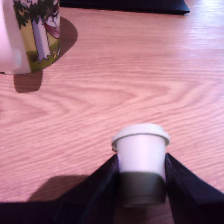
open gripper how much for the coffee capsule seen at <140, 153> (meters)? Approx. 0.026 m.
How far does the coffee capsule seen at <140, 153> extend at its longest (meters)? Approx. 0.042 m.
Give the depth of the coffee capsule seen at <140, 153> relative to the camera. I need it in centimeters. Approx. 11.4 cm.
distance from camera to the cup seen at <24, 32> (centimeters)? Approx. 14.9 cm.
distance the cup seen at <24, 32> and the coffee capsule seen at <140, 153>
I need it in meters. Approx. 0.117 m.
